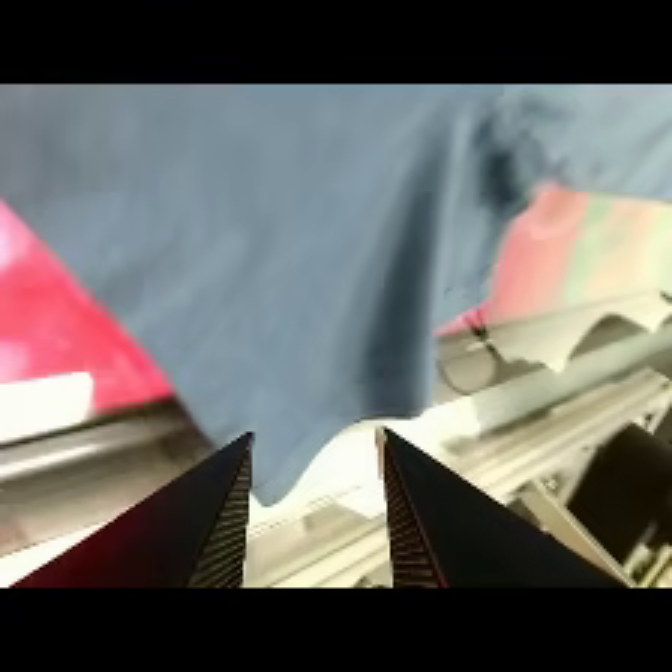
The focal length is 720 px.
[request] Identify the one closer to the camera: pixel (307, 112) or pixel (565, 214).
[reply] pixel (307, 112)
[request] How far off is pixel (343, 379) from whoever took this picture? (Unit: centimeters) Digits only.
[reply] 27.7
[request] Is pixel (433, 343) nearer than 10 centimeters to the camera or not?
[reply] no
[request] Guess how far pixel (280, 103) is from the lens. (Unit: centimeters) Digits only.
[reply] 19.2
